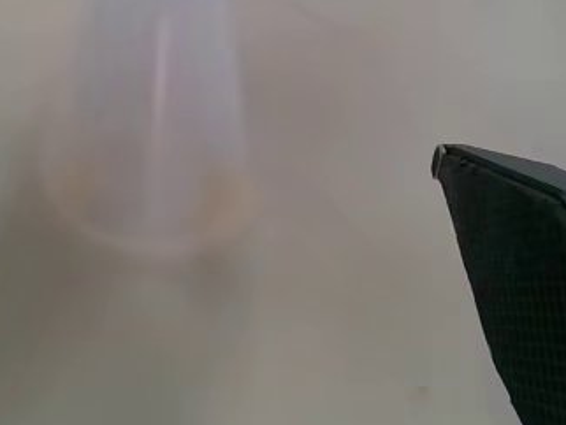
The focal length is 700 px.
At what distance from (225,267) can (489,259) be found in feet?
0.59

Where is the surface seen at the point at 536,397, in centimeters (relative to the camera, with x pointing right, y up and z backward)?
(2.8, -2.0, -8.5)

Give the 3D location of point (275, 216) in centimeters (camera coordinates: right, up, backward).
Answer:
(-0.4, -0.1, -29.3)

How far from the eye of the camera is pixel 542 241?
8.2 cm

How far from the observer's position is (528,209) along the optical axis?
84mm

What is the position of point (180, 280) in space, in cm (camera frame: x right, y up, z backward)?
(-3.8, -2.5, -25.8)

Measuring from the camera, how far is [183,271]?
0.26 metres

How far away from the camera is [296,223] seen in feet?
0.96

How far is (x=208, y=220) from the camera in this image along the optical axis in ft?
0.93

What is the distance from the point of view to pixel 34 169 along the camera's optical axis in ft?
0.93

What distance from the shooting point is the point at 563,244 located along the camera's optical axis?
7.8cm

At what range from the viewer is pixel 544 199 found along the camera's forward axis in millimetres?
81

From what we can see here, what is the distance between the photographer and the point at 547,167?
3.60 inches
